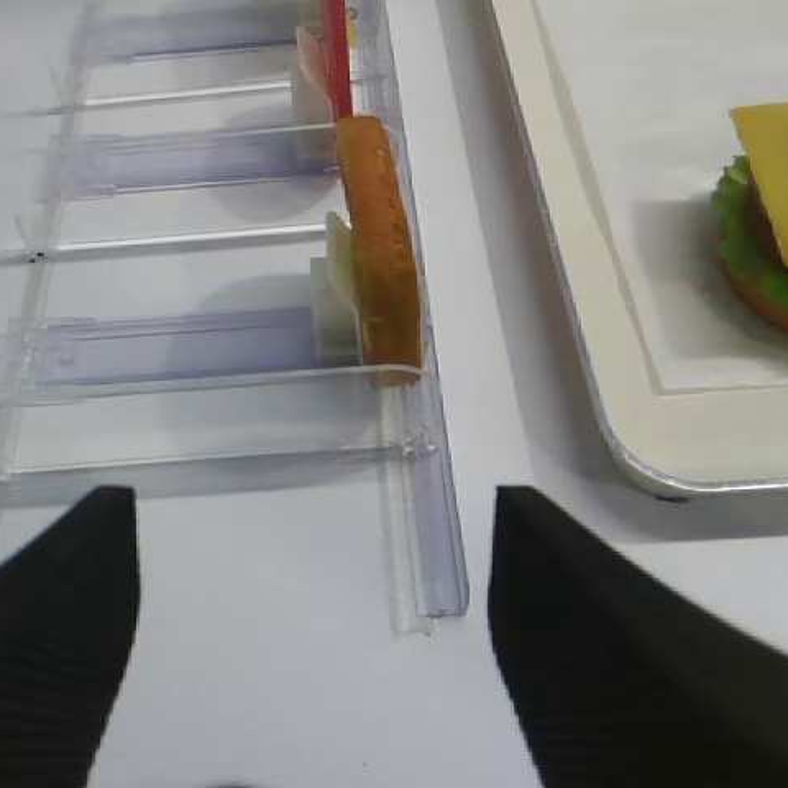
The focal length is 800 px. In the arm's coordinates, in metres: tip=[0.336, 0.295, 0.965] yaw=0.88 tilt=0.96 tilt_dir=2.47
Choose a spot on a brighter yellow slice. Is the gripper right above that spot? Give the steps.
Brighter yellow slice: at (787, 138)
Where the gripper would land: (330, 728)
Error right in the image ≈ 0.185 m
Error up in the image ≈ 0.201 m
Image right, in the arm's axes = (cos(yaw), sin(yaw)) = (cos(0.88), sin(0.88)) = (0.637, 0.771)
Image up, in the arm's axes = (-sin(yaw), cos(yaw)) = (-0.771, 0.637)
Move = error right * image right + error up * image up = 0.185 * (0.637, 0.771) + 0.201 * (-0.771, 0.637) = (-0.037, 0.271) m
New position = tip + move = (0.336, 0.295) + (-0.037, 0.271) = (0.299, 0.566) m
Distance to move = sqrt((-0.037)^2 + 0.271^2) = 0.274 m
Lined up (within 0.02 m)? 0.274 >= 0.02, so no
